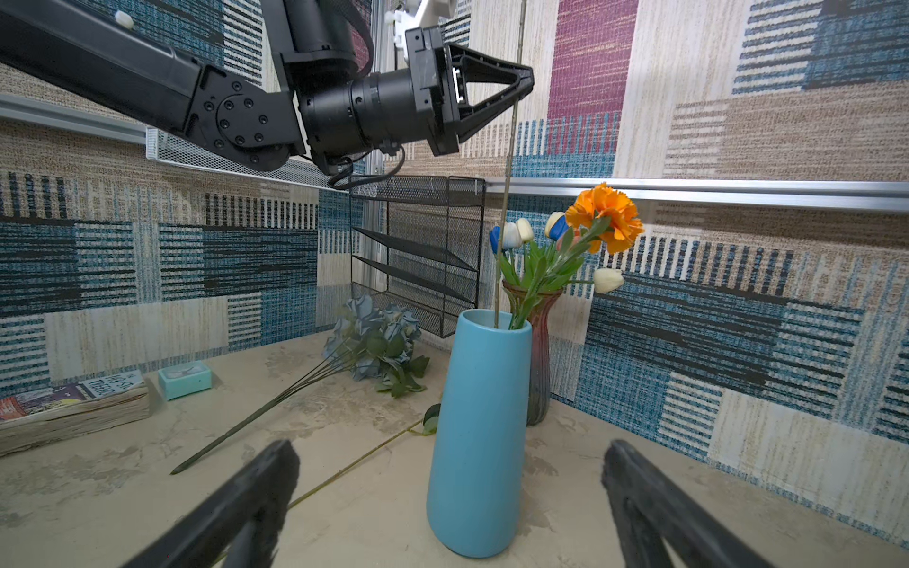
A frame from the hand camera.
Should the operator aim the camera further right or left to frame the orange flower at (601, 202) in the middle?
right
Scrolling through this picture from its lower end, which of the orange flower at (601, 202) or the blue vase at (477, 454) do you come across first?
the blue vase
